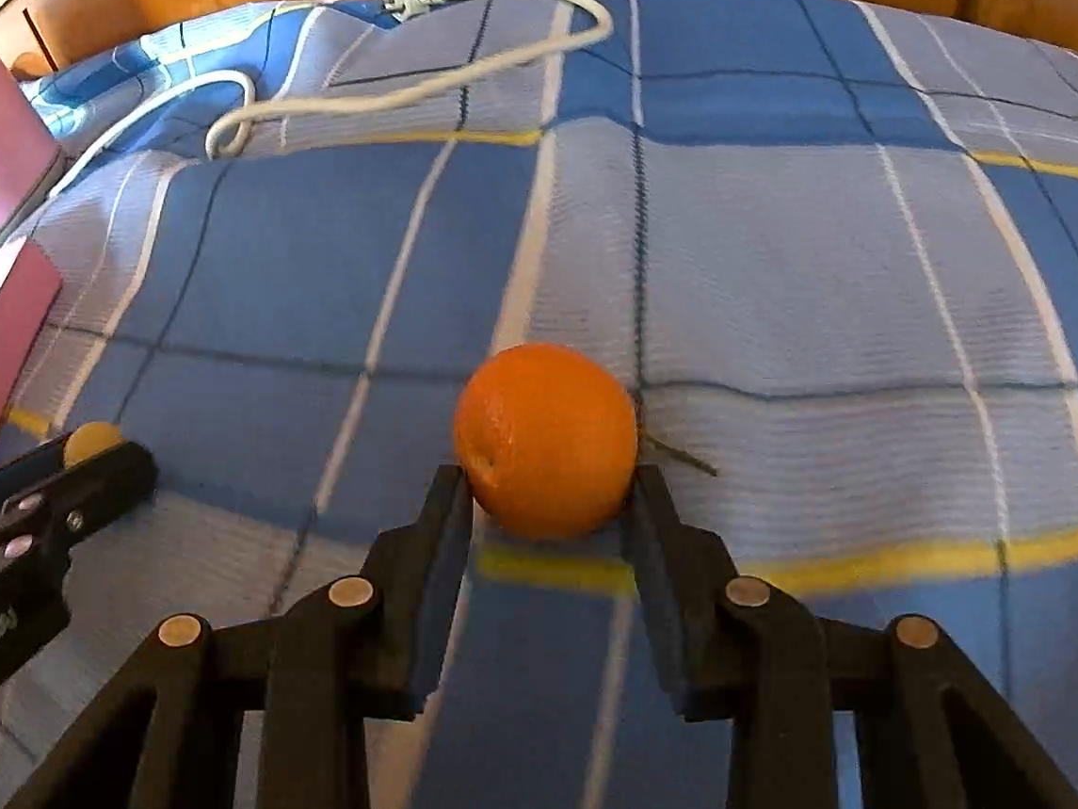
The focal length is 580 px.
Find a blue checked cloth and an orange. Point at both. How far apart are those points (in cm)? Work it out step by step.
Blue checked cloth: pixel (974, 309), depth ≈ 13.9 cm
Orange: pixel (546, 428), depth ≈ 11.0 cm
Gap in the image plane ≈ 13.1 cm
Depth gap = 13.9 - 11.0 = 2.9 cm
Straight-line distance = √(gap in the image plane² + depth gap²) = √(13.1² + 2.9²) = 13.4 cm
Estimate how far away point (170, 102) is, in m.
0.319
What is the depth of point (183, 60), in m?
0.346
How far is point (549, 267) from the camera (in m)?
0.171
